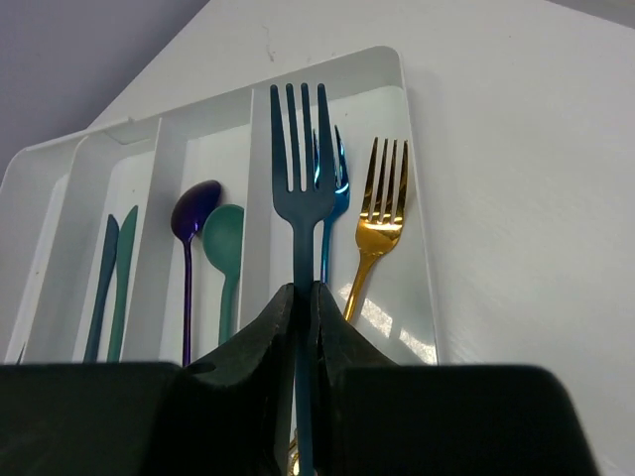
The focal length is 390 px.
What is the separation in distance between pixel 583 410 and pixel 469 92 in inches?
7.44

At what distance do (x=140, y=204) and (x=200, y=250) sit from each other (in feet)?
0.274

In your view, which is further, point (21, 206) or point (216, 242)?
point (21, 206)

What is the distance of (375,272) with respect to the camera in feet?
0.738

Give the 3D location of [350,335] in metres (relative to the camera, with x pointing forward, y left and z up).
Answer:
(0.092, -0.007, -0.022)

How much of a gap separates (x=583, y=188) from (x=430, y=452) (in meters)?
0.224

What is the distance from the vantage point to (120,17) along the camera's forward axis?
1.200ft

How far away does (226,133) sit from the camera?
0.306 meters

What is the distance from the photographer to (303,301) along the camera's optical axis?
123 mm

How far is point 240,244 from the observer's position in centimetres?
24.8

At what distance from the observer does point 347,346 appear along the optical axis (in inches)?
3.35

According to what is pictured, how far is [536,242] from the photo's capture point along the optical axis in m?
0.203

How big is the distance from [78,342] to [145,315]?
75mm

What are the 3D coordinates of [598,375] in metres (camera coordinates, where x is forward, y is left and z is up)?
(0.173, -0.125, -0.060)

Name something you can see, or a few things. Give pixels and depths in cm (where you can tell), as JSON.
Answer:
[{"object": "blue fork", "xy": [340, 189]}, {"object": "dark teal fork", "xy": [305, 206]}, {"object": "tray", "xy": [260, 198], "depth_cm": 25.5}]

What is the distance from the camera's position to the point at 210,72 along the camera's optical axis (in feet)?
1.152

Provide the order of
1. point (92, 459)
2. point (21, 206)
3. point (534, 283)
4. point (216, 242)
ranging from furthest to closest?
1. point (21, 206)
2. point (216, 242)
3. point (534, 283)
4. point (92, 459)

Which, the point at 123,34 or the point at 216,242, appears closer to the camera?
the point at 216,242
